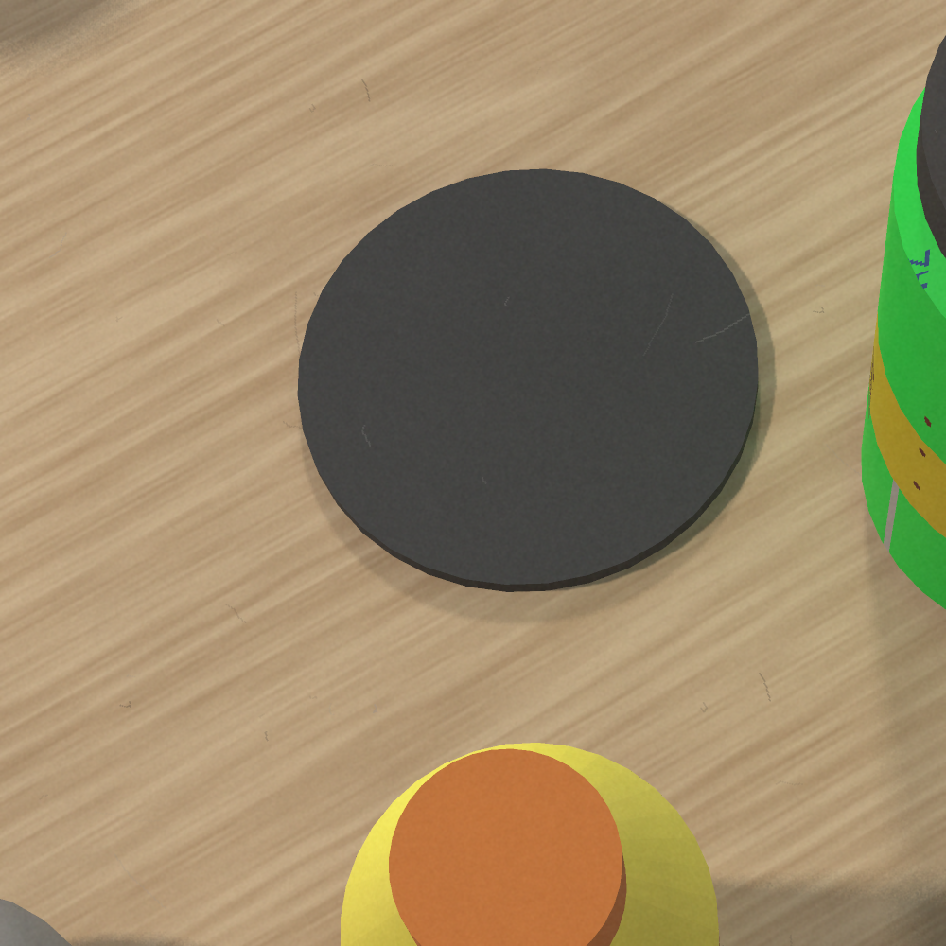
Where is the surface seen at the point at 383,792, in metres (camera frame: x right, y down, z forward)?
(-0.016, 0.058, 0.427)

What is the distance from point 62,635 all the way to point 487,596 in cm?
8.1

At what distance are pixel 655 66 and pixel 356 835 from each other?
0.561 ft

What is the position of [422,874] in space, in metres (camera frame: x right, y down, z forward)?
(-0.006, 0.051, 0.300)

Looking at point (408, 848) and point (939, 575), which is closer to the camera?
point (408, 848)

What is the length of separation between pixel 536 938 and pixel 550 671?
5.50 inches

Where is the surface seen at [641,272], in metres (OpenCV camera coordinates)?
(0.033, -0.039, 0.460)

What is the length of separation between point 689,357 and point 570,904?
175 mm

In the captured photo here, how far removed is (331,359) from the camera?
1.506 feet

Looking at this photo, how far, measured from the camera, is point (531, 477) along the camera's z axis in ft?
1.458

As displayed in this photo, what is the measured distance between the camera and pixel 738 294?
1.495 feet

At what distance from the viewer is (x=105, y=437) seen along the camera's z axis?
18.18 inches

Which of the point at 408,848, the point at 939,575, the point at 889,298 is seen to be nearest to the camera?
the point at 408,848

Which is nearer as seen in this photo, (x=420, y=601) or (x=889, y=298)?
(x=889, y=298)

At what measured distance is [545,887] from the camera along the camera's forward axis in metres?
0.297

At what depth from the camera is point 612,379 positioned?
0.451 meters

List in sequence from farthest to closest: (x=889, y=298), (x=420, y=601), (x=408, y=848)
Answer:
(x=420, y=601) > (x=889, y=298) > (x=408, y=848)

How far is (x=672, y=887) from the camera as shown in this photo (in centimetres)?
32.2

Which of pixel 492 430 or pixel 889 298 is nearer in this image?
pixel 889 298

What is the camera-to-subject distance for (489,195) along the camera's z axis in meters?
0.470

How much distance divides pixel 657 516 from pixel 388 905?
0.450 feet

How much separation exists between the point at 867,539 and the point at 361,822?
10.7cm

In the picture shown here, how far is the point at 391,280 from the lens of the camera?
1.525 ft
